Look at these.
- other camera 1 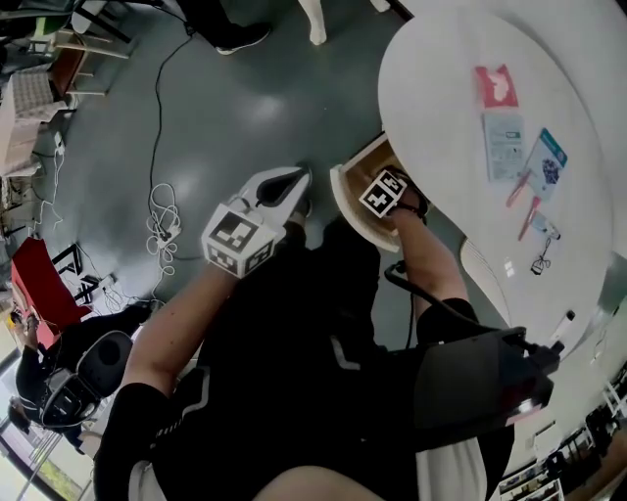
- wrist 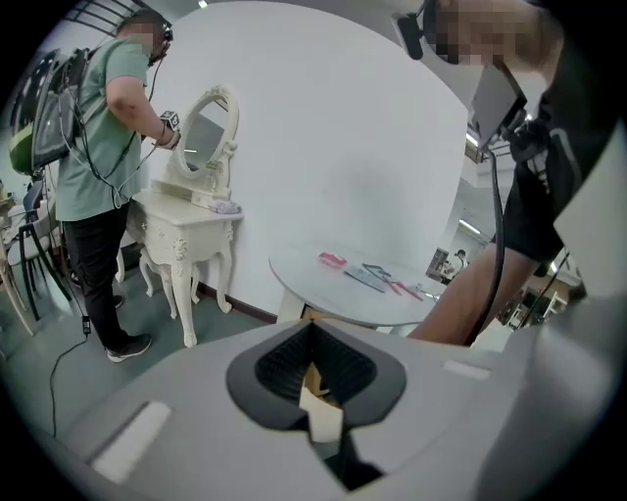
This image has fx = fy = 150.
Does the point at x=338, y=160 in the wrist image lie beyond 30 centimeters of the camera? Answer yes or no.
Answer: yes
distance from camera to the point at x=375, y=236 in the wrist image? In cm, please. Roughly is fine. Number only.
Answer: 79
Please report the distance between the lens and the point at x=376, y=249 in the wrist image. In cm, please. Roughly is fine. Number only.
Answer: 81
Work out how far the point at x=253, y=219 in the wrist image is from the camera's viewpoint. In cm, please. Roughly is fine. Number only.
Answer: 84
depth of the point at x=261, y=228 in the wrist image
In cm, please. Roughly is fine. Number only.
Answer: 85
